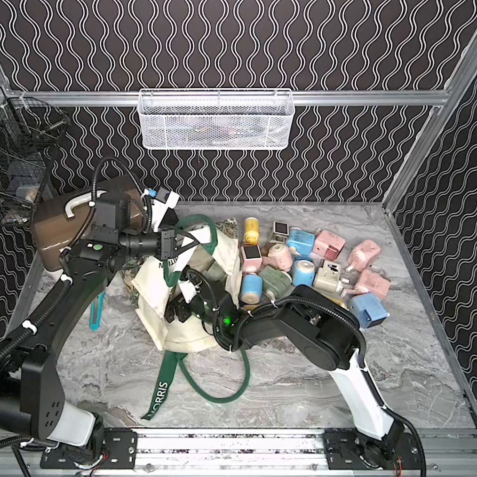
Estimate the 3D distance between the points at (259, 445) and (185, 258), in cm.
44.3
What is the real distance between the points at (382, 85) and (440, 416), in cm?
83.6
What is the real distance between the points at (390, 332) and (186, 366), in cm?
55.0
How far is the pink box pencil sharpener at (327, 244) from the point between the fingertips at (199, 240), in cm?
48.2
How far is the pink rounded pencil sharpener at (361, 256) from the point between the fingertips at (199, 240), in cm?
52.5
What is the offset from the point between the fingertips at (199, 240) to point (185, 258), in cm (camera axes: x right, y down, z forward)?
-3.1, 3.9, -1.1
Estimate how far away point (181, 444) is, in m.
0.782
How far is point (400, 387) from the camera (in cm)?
84.4
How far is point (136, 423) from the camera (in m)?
0.798
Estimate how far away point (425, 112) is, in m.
0.997
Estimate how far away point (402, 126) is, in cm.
103.2
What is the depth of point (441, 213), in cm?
98.4
